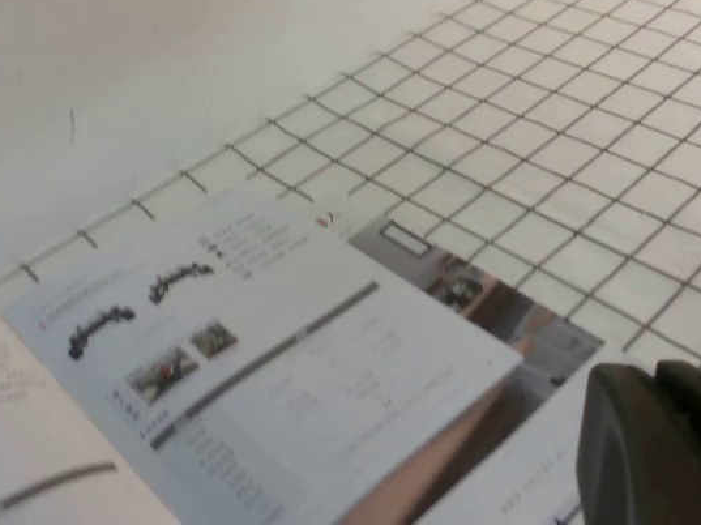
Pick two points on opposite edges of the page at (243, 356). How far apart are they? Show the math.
Real size ≈ 20.8 cm
Opposite edges: (126, 458), (361, 255)
Size in the image = √((361 - 126)² + (458 - 255)²) = 311 px
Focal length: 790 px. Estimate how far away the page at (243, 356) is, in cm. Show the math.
Depth = focal length × real size / size in the image = 790 × 20.8 / 311 = 52.8 cm
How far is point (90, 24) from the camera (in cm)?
55.2
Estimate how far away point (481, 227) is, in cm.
58.2
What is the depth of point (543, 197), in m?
0.60
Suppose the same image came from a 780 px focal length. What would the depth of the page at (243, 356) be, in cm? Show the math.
Depth = focal length × real size / size in the image = 780 × 20.8 / 311 = 52.2 cm
